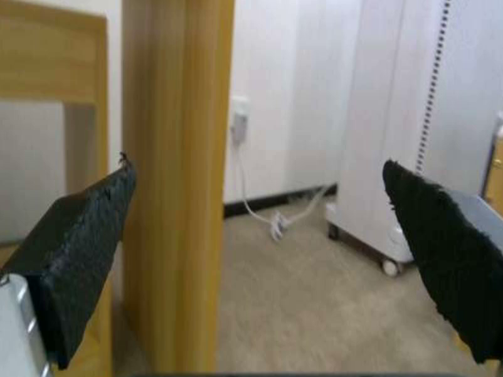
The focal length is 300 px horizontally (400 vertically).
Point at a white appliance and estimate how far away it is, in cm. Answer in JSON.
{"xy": [439, 7], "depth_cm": 81.1}
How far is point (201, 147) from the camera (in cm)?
37.9
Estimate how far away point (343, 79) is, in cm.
152.5
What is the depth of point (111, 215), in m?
0.098
